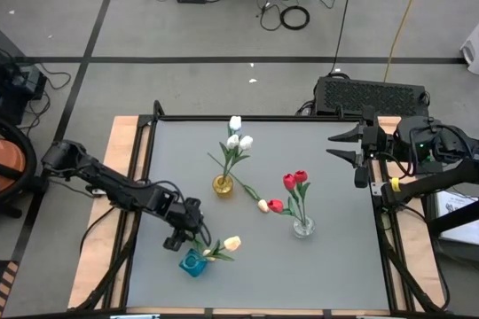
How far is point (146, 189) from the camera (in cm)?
76.6
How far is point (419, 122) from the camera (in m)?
0.535
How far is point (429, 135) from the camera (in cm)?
52.1
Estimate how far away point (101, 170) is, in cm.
70.5
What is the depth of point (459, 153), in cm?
56.8
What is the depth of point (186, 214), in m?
0.783
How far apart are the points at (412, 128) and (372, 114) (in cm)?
12.3
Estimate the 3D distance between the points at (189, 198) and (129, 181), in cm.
25.0
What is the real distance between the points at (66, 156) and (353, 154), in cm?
69.5
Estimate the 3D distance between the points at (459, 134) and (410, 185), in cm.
32.2
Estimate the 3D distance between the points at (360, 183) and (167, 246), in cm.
59.6
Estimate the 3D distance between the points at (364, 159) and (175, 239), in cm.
59.8
